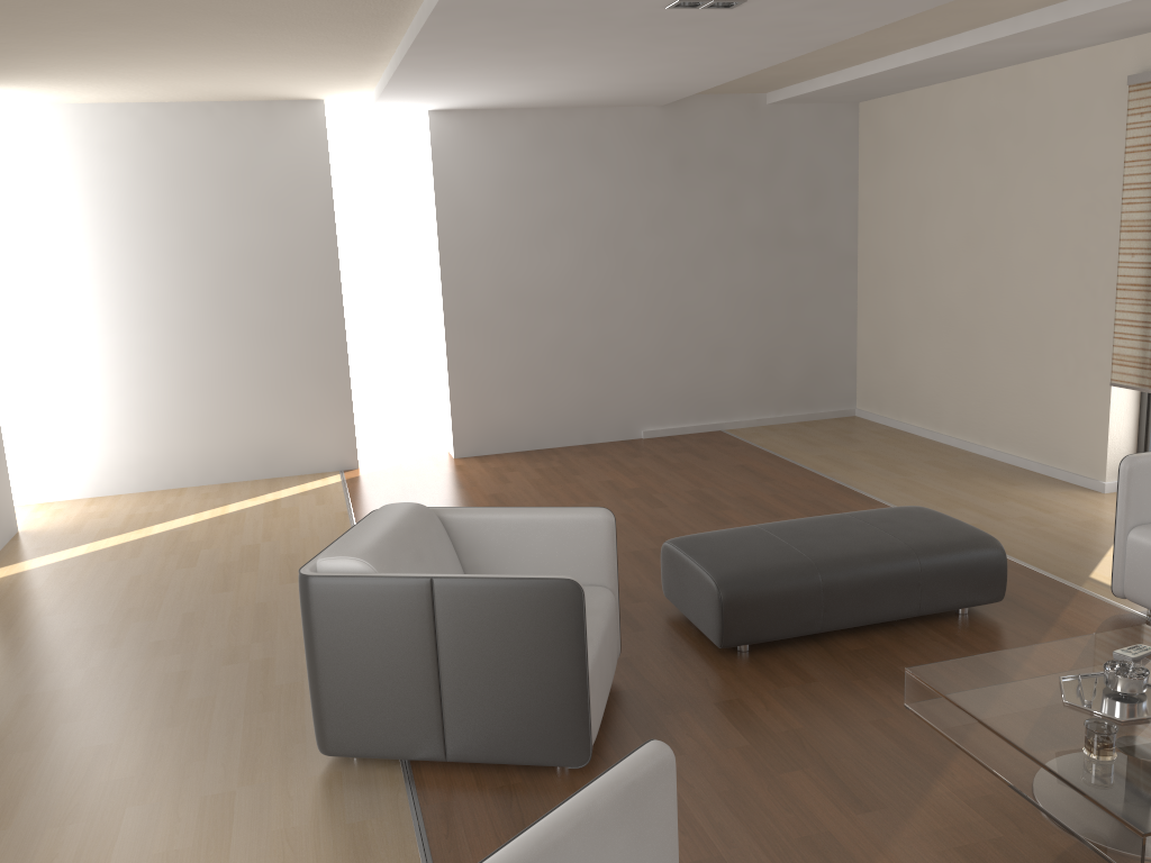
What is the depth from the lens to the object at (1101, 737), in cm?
251.1
